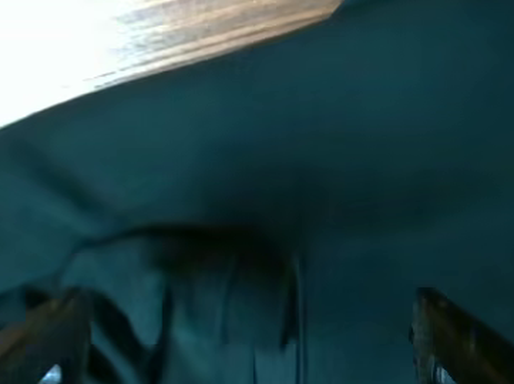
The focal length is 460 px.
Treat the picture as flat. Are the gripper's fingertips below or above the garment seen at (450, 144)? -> below
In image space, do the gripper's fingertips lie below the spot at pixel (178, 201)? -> yes
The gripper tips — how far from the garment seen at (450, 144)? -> 3.4 in
